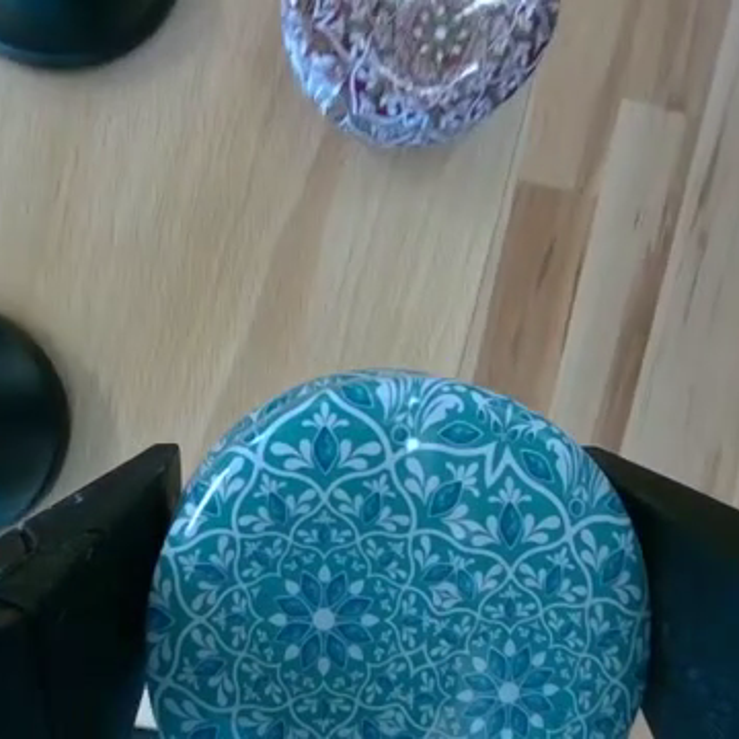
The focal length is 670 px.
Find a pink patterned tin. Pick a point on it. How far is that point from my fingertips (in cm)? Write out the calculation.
Where the fingertips would meet: at (380, 492), depth ≈ 11.0 cm
Pink patterned tin: at (407, 64), depth ≈ 15.3 cm
Ahead = object depth - fingertip depth = 15.3 - 11.0 = 4.3 cm
Right of the fingertips ≈ 1.0 cm
Down from the fingertips ≈ -9.1 cm
Distance = sqrt(ahead^2 + right^2 + down^2) = sqrt(4.3^2 + 1.0^2 + (-9.1)^2) = 10.1 cm
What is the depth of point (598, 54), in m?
0.335
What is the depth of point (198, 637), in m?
0.077
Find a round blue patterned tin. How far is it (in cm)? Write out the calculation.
Location: (399, 596)
Edges: (163, 555), (639, 555)
Size in the image = 639 - 163 = 476 px
Real size ≈ 5.7 cm
Depth = focal length * real size / size in the image = 670 * 5.7 / 476 = 8.0 cm
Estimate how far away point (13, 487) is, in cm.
18.8
